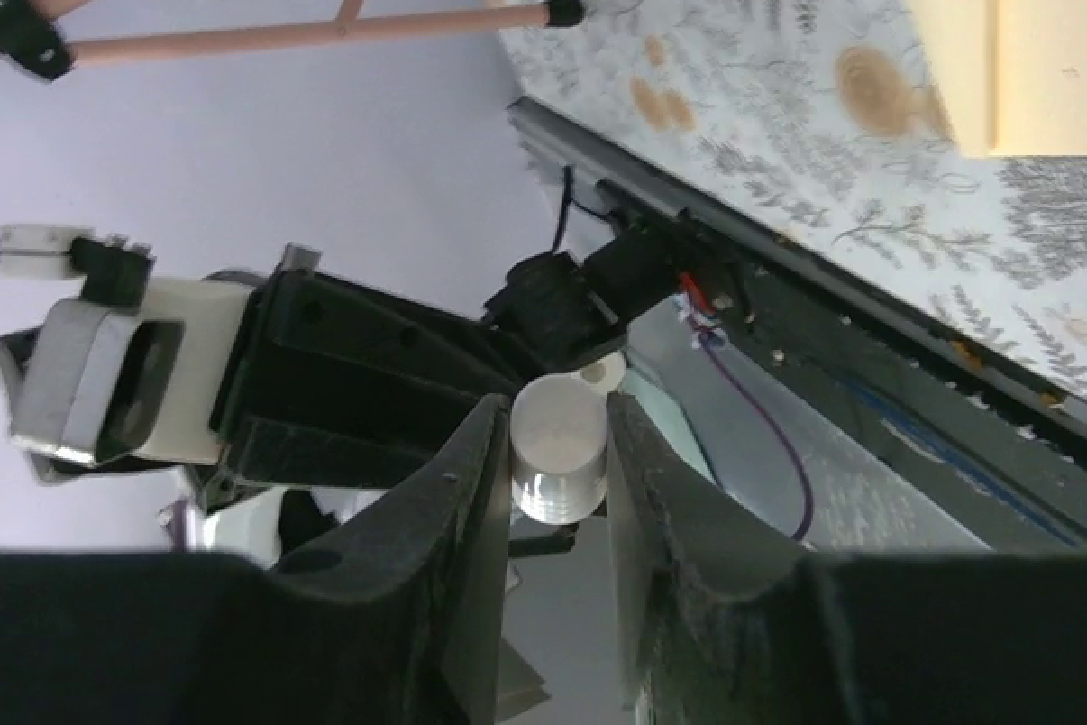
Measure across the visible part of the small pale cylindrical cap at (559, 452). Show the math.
Physical size ≈ 2.6 cm
Endpoints: (559, 374), (559, 523)
Size in the image = 523 − 374 = 149 px
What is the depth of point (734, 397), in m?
0.69
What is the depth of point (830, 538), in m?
0.70
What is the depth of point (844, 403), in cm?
50.1
